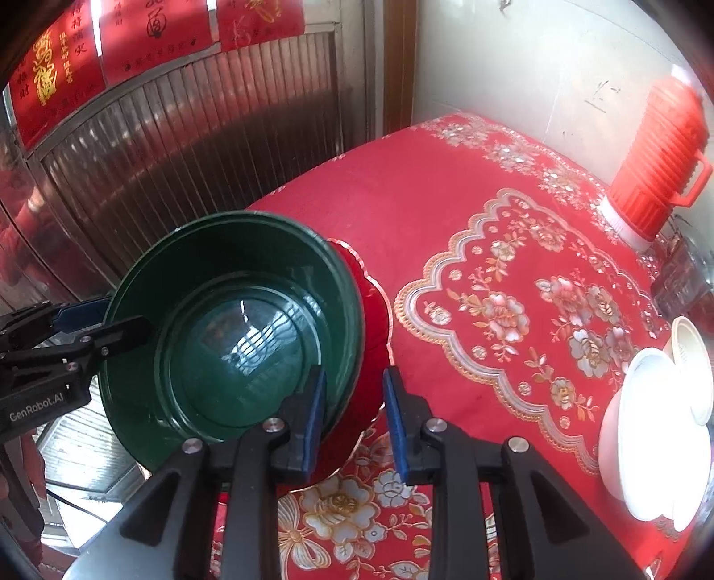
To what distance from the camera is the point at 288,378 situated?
0.167 meters

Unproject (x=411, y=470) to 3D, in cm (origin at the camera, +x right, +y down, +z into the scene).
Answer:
(1.6, 4.6, 6.4)

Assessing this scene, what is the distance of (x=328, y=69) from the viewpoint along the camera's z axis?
1.439ft

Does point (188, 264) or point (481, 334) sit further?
point (481, 334)

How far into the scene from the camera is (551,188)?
12.92 inches

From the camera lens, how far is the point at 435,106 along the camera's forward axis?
0.577 metres

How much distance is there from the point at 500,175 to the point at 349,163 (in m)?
0.227

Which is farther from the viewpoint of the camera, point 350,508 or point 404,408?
point 350,508

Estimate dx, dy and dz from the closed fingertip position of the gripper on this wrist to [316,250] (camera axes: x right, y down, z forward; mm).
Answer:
(-24, -67, 33)

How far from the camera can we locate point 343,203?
0.299 metres

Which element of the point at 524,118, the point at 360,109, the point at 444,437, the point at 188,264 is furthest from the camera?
the point at 360,109

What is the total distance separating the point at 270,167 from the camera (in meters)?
0.524

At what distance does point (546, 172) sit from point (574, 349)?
13.66 inches

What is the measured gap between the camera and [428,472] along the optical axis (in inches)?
2.50

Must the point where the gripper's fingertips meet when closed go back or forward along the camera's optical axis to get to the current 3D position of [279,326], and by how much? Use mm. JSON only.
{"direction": "forward", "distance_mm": 56}

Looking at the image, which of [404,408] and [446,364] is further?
[446,364]

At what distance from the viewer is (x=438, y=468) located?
0.062 metres

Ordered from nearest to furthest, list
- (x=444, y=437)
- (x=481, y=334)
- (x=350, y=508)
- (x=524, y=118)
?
(x=444, y=437) → (x=350, y=508) → (x=481, y=334) → (x=524, y=118)

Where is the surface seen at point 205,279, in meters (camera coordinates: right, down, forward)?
(-0.113, -0.017, 0.187)

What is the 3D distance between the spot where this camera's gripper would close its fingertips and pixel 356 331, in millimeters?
23

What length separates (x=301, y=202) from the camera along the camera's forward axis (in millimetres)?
303

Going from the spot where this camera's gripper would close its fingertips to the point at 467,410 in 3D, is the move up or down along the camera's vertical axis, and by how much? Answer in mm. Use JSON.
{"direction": "down", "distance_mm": 41}

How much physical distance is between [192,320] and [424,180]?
307mm

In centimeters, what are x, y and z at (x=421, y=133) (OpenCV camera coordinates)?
(11.9, -29.8, 41.1)

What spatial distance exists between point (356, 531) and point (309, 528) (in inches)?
1.22

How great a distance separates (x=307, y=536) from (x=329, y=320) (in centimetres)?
14.9
